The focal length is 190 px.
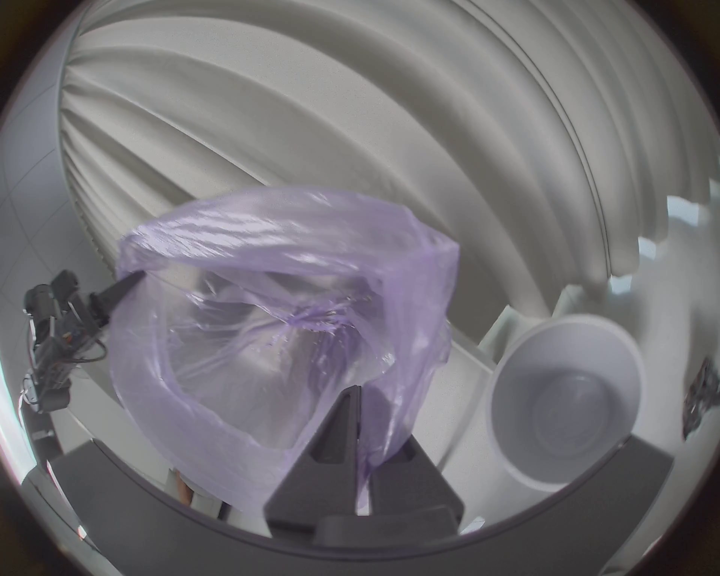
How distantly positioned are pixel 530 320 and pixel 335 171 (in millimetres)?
594

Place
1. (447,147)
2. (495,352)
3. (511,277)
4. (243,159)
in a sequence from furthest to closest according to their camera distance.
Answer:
(495,352), (511,277), (243,159), (447,147)

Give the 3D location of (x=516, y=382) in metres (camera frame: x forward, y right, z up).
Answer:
(0.251, 0.265, -0.159)

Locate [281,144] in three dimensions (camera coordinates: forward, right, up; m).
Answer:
(0.280, -0.138, 0.253)

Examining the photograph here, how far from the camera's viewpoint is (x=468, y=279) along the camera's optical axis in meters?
0.432

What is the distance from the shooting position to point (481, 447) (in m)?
0.333

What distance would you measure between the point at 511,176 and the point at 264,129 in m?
0.429

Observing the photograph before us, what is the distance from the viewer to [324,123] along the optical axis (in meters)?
0.280

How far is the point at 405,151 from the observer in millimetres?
256

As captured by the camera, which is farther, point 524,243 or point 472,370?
point 472,370

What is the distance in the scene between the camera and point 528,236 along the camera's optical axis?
0.906ft

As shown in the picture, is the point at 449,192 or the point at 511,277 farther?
the point at 511,277

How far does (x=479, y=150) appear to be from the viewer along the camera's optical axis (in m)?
0.220

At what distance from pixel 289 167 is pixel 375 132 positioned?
15.8cm

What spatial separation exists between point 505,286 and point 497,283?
0.075ft

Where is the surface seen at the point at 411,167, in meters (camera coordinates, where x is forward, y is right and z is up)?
(0.284, 0.087, 0.200)

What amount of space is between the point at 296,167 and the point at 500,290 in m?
0.550

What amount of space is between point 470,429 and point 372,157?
66.1 centimetres

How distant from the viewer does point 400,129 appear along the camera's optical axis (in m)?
0.219

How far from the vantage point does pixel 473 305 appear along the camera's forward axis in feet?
1.510

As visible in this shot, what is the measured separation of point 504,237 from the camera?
0.910 ft

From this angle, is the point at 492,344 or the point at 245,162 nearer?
the point at 245,162

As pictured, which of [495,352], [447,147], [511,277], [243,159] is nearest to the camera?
[447,147]
